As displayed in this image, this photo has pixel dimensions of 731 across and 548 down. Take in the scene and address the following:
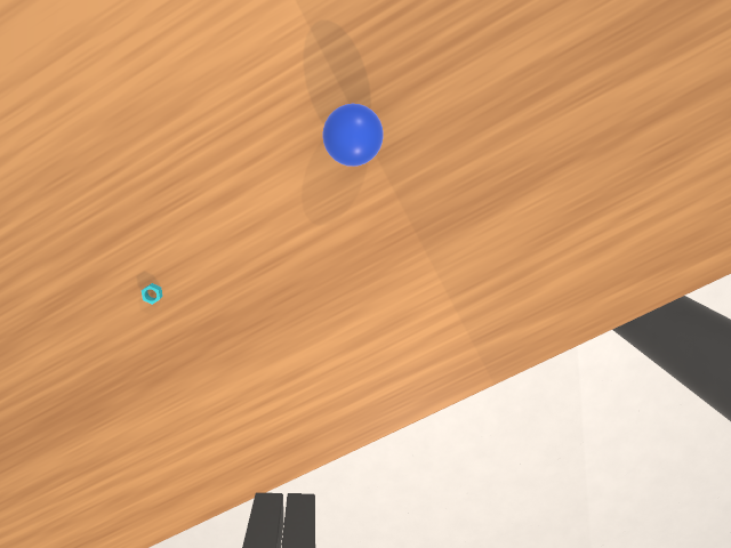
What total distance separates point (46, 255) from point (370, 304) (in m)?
0.242

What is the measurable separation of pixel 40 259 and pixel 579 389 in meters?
1.419

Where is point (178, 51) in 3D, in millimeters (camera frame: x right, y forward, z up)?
(-122, 327, 145)

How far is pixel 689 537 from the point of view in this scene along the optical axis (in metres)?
1.636

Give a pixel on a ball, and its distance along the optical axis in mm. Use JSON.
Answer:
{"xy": [353, 135], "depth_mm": 311}

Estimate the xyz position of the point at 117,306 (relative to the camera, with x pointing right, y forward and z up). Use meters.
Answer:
(-0.188, 0.376, -0.025)

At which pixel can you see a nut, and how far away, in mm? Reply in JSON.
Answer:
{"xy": [150, 298], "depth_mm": 372}

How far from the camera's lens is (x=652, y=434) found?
151.4 cm

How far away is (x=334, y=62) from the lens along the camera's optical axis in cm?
33.4

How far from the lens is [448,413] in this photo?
4.783 ft

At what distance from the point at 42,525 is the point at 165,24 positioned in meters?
0.426

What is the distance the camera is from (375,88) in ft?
1.119

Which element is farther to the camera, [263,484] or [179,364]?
[263,484]

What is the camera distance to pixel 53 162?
0.342m

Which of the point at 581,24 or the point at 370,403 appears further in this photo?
the point at 370,403

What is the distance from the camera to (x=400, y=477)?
1.515 m

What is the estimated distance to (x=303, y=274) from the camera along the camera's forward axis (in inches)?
14.83

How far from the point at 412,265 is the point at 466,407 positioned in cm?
116.8

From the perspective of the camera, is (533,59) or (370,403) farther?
(370,403)
